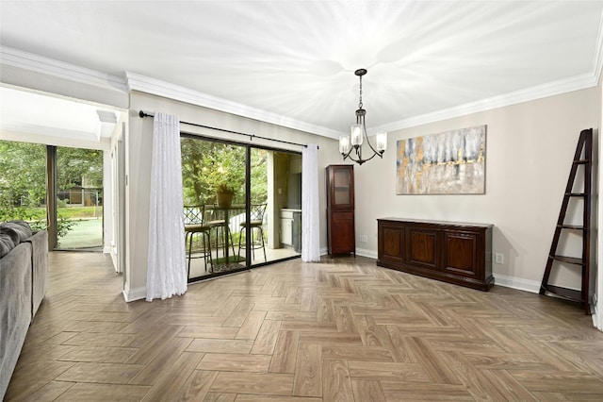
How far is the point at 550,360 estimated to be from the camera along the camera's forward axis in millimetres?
1820

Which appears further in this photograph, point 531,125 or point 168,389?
point 531,125

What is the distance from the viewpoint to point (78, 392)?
1.55 meters

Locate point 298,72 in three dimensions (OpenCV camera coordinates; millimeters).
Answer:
(-36, -1398, 2742)

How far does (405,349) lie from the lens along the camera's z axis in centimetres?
197

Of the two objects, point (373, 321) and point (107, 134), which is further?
point (107, 134)

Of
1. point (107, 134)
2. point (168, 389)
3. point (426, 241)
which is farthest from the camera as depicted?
point (107, 134)

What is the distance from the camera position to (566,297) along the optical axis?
2.69 meters

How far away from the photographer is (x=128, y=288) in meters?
2.93

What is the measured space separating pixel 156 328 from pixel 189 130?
7.87ft

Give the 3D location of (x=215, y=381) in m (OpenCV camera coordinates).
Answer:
(-0.56, 1.18, 1.64)

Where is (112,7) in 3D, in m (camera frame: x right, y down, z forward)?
(-1.36, -1.39, 1.81)

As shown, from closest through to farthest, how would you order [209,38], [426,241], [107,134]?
[209,38] → [426,241] → [107,134]

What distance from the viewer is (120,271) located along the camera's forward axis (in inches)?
158

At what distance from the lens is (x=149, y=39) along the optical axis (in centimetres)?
219

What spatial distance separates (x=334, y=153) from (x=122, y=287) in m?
4.25

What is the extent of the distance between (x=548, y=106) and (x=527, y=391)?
128 inches

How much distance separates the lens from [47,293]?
3.15 m

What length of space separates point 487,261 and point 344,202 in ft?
8.08

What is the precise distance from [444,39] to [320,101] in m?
1.71

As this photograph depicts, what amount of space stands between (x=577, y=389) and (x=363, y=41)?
2.88m

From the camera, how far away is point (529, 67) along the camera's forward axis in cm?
268

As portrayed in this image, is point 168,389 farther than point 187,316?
No
